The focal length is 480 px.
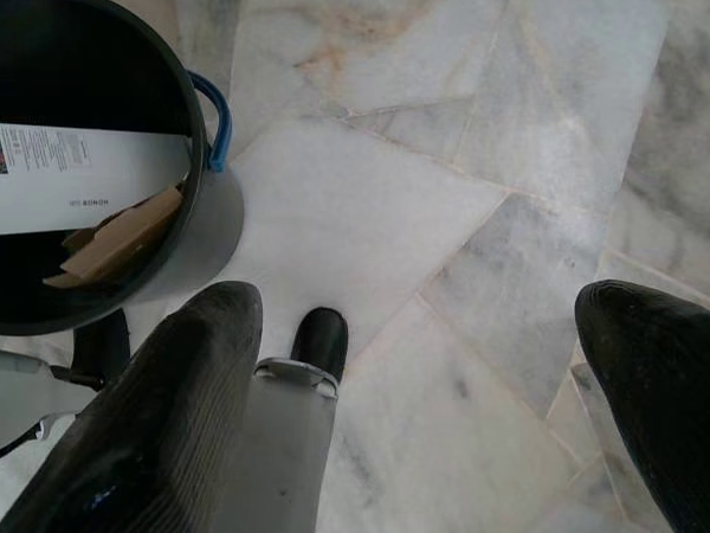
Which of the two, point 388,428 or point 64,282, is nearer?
point 64,282

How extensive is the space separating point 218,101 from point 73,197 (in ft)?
0.67

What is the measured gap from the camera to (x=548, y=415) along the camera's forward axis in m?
0.65

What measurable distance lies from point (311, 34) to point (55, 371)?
52.0 cm

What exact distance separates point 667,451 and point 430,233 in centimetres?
58.6

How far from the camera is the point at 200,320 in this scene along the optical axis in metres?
0.08

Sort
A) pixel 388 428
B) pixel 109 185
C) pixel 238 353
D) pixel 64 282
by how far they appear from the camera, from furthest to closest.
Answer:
1. pixel 388 428
2. pixel 109 185
3. pixel 64 282
4. pixel 238 353

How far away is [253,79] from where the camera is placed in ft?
2.15

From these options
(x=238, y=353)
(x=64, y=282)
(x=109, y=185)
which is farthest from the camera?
(x=109, y=185)

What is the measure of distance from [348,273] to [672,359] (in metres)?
0.58

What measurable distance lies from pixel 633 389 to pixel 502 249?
59.3cm

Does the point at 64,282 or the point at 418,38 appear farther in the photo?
the point at 418,38

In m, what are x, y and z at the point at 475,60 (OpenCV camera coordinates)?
(0.162, -0.278, 0.652)

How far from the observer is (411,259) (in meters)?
0.65

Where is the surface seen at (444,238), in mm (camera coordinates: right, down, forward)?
(119, -38, 651)

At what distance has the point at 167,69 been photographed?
0.41 meters

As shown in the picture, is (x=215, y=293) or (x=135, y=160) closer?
(x=215, y=293)

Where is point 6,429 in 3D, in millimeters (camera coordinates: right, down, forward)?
(-309, 144, 423)

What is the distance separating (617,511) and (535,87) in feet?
1.90

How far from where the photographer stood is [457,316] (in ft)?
2.13

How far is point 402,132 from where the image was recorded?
2.142ft

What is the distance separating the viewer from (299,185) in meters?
0.65

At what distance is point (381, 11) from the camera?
65.0 centimetres
